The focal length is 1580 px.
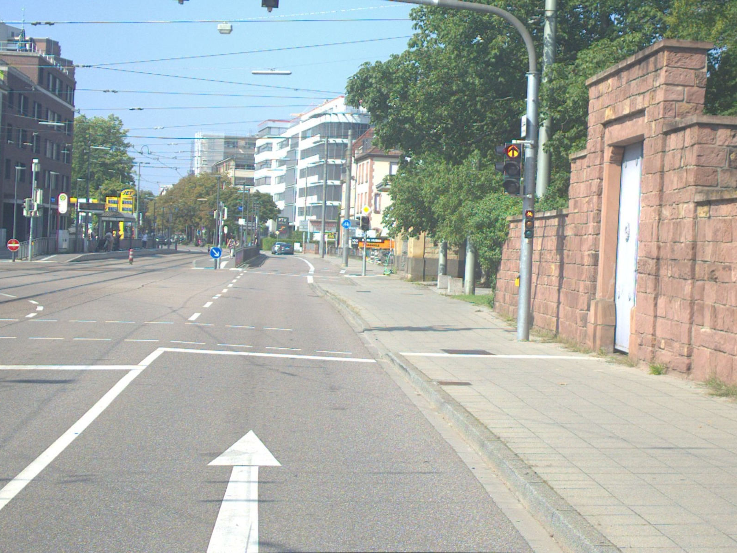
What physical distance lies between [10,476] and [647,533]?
430cm

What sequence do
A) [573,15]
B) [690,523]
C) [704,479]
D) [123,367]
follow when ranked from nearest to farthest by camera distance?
[690,523]
[704,479]
[123,367]
[573,15]

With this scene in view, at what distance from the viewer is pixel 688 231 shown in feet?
58.7

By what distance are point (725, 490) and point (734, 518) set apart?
2.96 ft

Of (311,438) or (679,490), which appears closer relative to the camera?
(679,490)

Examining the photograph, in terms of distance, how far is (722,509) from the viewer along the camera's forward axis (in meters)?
8.60

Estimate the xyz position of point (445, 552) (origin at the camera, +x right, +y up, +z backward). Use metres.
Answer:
(0.38, -1.35, -7.79)

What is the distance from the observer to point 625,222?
2210 cm

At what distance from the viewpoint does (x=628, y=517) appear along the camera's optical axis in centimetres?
825

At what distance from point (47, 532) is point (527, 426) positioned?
15.9 ft

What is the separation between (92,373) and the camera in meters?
16.9

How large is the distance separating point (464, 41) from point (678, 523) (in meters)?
27.2

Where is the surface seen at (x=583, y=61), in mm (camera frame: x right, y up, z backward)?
(5091, 5048, -37272)

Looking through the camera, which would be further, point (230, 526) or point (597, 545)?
point (230, 526)

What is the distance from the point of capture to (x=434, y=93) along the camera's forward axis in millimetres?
35759

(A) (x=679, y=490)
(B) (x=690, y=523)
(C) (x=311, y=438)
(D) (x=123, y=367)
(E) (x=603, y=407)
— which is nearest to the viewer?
(B) (x=690, y=523)

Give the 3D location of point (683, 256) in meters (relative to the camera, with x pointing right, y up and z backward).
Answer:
(3.61, 0.22, -18.06)

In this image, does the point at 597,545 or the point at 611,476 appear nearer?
the point at 597,545

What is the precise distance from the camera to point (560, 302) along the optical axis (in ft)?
88.5

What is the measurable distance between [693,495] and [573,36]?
1121 inches

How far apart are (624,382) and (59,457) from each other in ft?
23.8

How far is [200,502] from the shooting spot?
30.2 ft

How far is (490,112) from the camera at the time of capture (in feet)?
121
